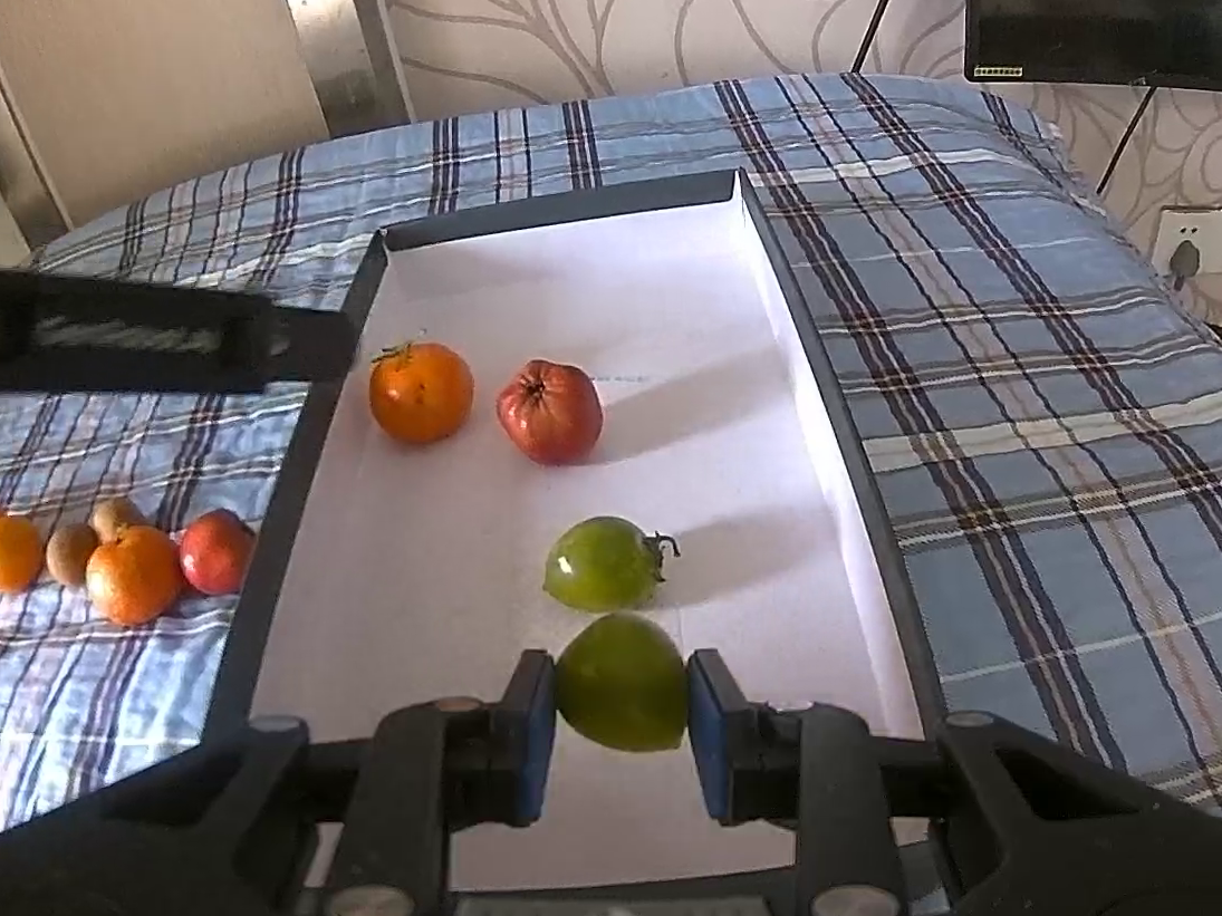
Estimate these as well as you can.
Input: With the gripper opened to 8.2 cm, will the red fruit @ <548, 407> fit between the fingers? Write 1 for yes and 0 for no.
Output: 1
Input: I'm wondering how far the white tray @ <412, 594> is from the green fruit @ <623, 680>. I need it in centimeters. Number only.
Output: 14.1
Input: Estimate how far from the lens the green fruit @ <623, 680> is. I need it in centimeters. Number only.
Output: 13.0
